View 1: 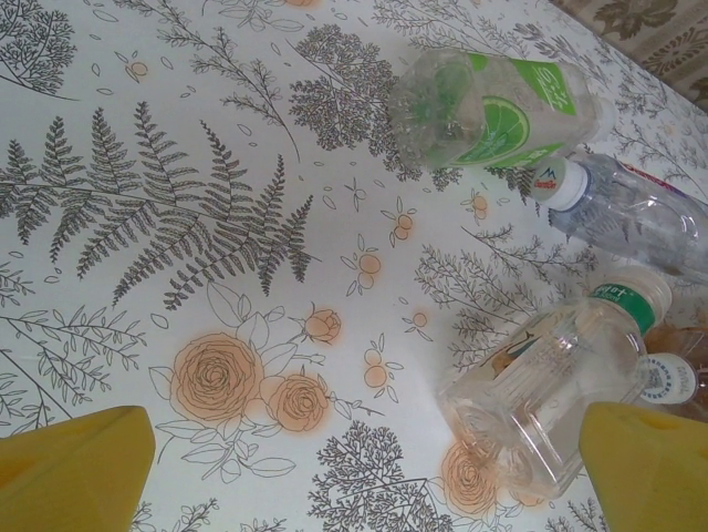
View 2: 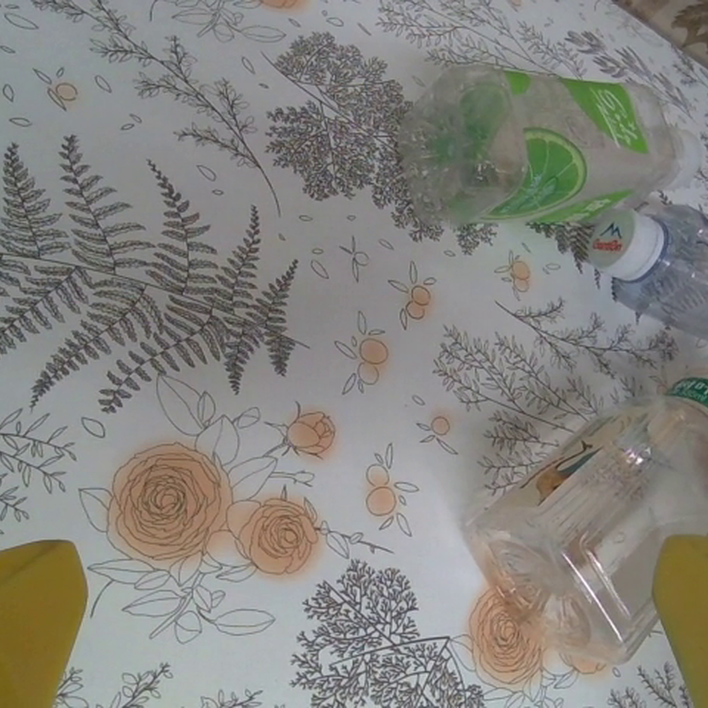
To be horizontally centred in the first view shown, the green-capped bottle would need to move left.
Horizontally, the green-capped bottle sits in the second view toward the right.
